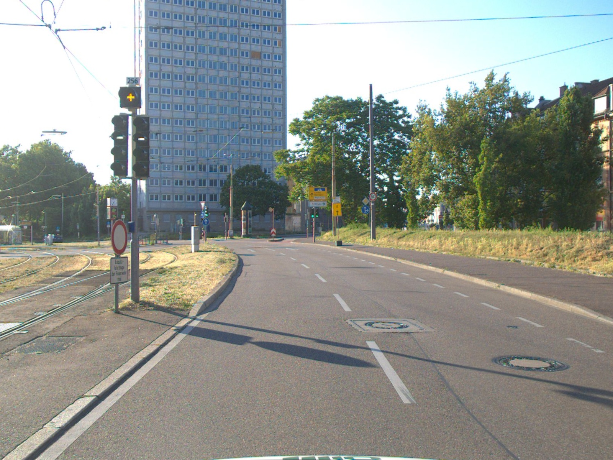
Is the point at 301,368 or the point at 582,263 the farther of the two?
the point at 582,263

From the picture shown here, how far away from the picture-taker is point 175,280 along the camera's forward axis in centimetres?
1779

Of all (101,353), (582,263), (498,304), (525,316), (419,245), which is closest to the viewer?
(101,353)

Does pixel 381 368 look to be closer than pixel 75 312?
Yes

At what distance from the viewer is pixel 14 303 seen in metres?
12.7

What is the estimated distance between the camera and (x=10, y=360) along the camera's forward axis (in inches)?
282

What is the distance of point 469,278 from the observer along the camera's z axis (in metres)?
18.5

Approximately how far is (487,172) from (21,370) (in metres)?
40.5

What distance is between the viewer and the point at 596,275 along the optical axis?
18555 millimetres

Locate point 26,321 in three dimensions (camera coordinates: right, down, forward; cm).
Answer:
(-464, 144, 1020)

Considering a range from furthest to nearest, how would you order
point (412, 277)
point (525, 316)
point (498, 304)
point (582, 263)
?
point (582, 263) → point (412, 277) → point (498, 304) → point (525, 316)

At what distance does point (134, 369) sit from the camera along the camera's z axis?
6.59 metres

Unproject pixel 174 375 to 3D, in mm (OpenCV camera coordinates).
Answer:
(-1405, 1470, 6569)

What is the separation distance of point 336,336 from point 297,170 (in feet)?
225

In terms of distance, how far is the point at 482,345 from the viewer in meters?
8.30

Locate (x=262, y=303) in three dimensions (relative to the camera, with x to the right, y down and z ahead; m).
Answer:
(-0.90, 1.43, 12.65)

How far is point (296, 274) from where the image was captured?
2076cm

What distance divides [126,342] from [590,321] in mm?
7535

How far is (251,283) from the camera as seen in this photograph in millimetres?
17424

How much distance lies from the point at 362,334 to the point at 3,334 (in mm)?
5171

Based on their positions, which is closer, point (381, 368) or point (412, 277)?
point (381, 368)

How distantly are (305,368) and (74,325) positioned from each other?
4.61 metres

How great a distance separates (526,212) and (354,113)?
3645 centimetres
